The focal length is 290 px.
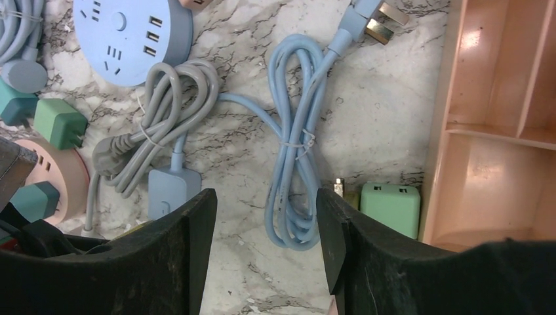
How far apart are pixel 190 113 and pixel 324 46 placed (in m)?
0.122

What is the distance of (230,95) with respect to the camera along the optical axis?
0.241m

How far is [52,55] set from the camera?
31.4 cm

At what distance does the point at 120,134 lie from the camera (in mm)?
307

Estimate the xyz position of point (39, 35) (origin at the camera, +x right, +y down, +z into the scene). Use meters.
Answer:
(-0.262, -0.135, 0.306)

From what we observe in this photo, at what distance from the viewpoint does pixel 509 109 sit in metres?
0.152

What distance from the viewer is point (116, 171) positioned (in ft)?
0.885

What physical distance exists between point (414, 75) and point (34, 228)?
0.258 meters

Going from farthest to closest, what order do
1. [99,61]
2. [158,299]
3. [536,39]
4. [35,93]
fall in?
[35,93], [99,61], [536,39], [158,299]

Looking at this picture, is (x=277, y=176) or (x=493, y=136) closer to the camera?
(x=493, y=136)

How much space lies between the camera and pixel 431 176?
18.2 cm

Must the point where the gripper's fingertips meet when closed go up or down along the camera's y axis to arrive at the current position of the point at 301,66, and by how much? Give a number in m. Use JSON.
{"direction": "up", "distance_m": 0.092}

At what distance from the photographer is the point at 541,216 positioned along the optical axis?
16.6 cm

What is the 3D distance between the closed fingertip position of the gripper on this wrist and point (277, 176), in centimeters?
7.5

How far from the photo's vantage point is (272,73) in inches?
8.66

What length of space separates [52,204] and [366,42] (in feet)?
1.202

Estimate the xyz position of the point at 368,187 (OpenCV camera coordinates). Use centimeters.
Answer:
(6.8, 2.1, 21.7)

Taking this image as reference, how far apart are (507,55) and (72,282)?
218 millimetres

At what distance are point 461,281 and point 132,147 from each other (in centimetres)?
27.3

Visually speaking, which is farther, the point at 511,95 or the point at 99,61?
the point at 99,61

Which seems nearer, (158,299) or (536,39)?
(158,299)

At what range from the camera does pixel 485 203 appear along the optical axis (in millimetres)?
180

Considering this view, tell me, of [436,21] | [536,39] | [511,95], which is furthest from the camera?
[436,21]

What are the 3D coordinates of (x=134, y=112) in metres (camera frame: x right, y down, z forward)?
(-0.151, -0.049, 0.293)

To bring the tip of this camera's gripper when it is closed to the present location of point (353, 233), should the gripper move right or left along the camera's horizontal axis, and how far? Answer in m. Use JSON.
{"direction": "right", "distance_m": 0.029}

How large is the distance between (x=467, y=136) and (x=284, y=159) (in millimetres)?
123

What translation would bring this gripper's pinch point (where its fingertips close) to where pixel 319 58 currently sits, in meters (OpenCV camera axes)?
(0.034, -0.089, 0.049)
